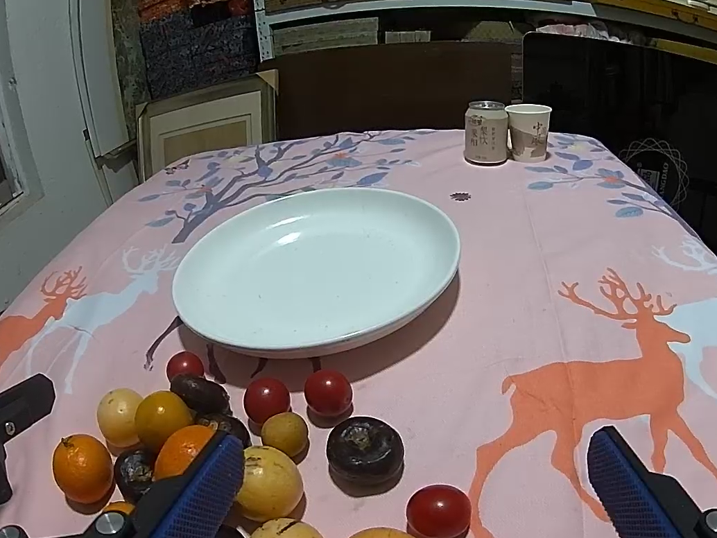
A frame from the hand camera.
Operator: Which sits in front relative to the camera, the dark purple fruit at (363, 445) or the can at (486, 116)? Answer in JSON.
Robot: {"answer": "dark purple fruit"}
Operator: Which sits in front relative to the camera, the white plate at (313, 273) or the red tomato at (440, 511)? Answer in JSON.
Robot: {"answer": "red tomato"}
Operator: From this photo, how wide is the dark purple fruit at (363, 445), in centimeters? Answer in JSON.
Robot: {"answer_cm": 4.2}
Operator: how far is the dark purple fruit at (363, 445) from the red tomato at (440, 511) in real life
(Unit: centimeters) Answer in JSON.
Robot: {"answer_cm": 5.9}
